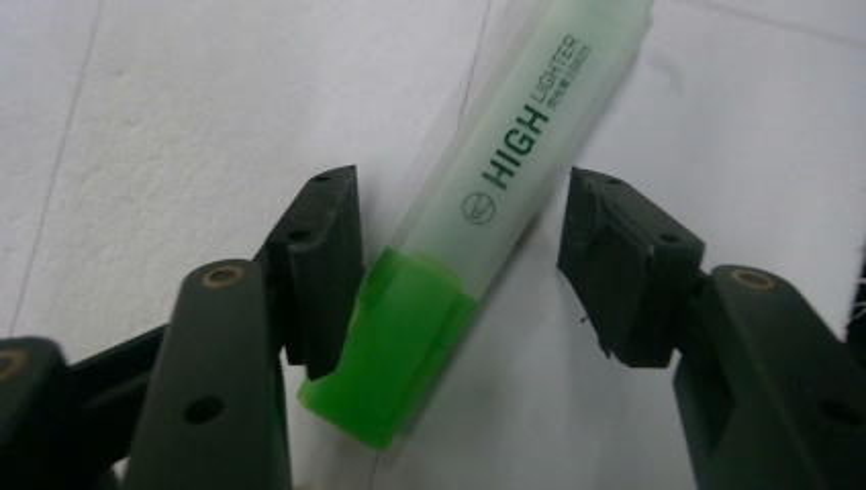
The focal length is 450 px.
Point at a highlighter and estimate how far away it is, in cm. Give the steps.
Position in the image: (568, 56)
Edge pixels: (432, 175), (522, 231)
Apparent span = √((522 - 432)² + (231 - 175)²) = 106 px
Real span ≈ 2.4 cm
Depth = focal length × real span / apparent span = 450 × 2.4 / 106 = 10.2 cm
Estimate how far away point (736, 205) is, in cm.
11.0
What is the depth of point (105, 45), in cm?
10.9
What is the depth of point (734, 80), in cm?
11.1
